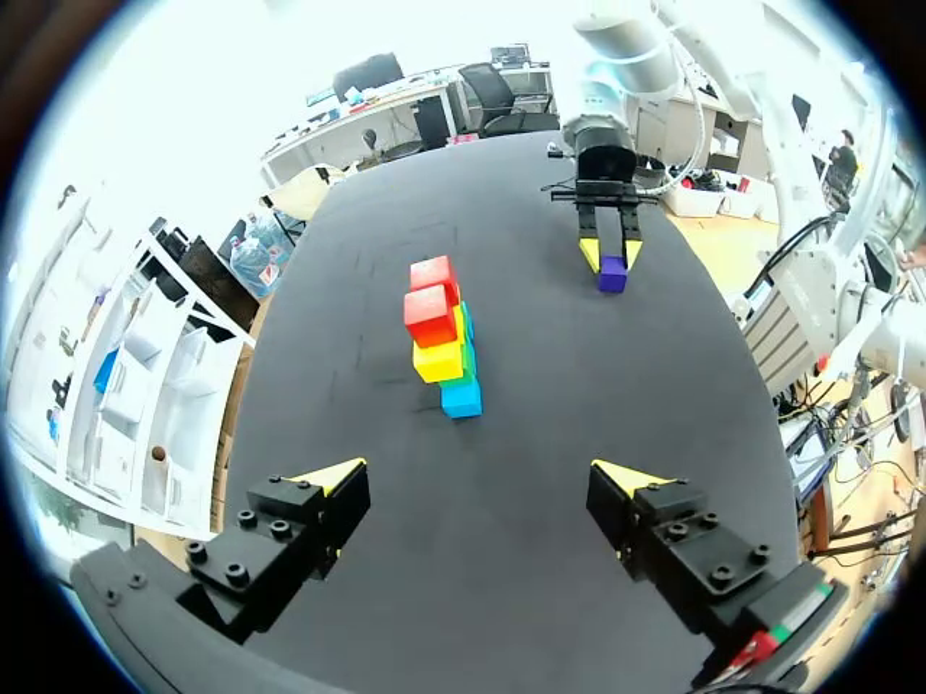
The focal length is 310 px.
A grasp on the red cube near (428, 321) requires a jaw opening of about 3.2 centimetres.
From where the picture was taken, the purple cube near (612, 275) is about 30.6 centimetres away.
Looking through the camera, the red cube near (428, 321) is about 20.1 centimetres away.
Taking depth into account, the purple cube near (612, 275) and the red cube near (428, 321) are 22.0 centimetres apart.
